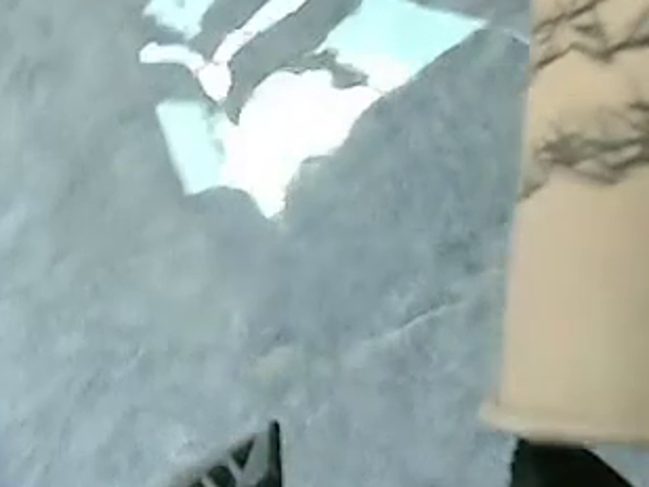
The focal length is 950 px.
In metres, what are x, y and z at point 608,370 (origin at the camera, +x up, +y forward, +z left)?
(-0.014, 0.103, -0.031)

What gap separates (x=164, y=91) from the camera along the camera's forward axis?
0.26 meters

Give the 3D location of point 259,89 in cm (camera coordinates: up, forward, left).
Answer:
(3.8, 23.8, 1.6)

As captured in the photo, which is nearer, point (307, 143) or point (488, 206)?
point (488, 206)

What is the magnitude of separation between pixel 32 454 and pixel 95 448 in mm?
37

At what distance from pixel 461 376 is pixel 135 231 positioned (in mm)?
117

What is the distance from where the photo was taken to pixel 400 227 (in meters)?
0.21

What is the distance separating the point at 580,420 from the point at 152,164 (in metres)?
0.19

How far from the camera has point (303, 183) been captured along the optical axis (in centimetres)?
22.9

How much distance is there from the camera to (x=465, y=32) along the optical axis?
0.20 metres

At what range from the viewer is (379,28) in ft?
0.69

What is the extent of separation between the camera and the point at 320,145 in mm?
225

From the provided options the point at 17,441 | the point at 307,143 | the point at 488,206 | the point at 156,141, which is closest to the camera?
the point at 488,206

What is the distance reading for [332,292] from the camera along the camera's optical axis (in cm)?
22.4

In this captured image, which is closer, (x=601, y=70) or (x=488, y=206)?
(x=601, y=70)

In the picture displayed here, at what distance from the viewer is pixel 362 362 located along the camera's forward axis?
0.716 feet

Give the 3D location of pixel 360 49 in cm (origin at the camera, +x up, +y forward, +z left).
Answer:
(4.3, 21.5, -0.8)

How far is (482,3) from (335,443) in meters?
0.11

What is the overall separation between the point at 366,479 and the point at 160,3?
0.454 ft

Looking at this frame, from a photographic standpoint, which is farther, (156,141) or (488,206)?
(156,141)

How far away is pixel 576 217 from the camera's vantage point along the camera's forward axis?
11.0cm

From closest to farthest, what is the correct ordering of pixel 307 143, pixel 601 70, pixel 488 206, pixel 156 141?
pixel 601 70 → pixel 488 206 → pixel 307 143 → pixel 156 141
